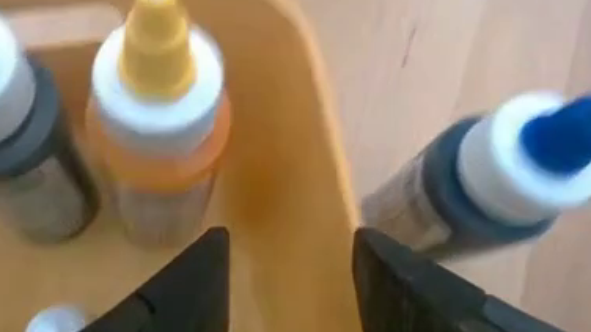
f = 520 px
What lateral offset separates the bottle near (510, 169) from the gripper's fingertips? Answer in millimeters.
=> Right 50 mm.
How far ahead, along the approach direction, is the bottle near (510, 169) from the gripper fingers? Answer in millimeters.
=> Approximately 10 mm.
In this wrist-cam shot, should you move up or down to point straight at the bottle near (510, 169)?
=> Up.
